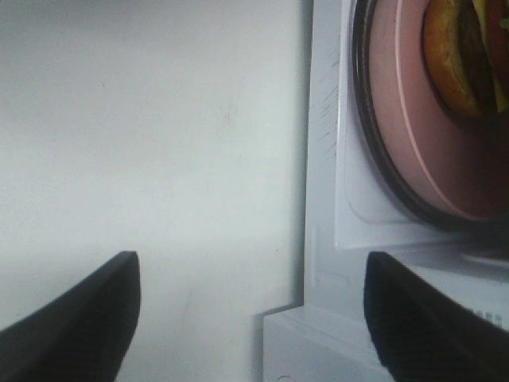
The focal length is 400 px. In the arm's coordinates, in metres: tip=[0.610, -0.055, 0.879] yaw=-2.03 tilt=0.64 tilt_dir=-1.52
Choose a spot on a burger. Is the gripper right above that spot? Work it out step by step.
Burger: at (465, 56)
Spot straight below the gripper: (126, 216)
Offset right in the image: about 0.202 m
Offset up in the image: about 0.102 m
Image right, in the arm's axes = (cos(yaw), sin(yaw)) = (cos(-2.03), sin(-2.03)) = (-0.443, -0.896)
Image up, in the arm's axes = (-sin(yaw), cos(yaw)) = (0.896, -0.443)
Move = offset right * image right + offset up * image up = 0.202 * (-0.443, -0.896) + 0.102 * (0.896, -0.443) = (0.002, -0.226) m
Target = tip + move = (0.610, -0.055) + (0.002, -0.226) = (0.612, -0.281) m
Length of the move = sqrt(0.002^2 + (-0.226)^2) = 0.226 m
Lined up (within 0.02 m)? 0.226 >= 0.02, so no
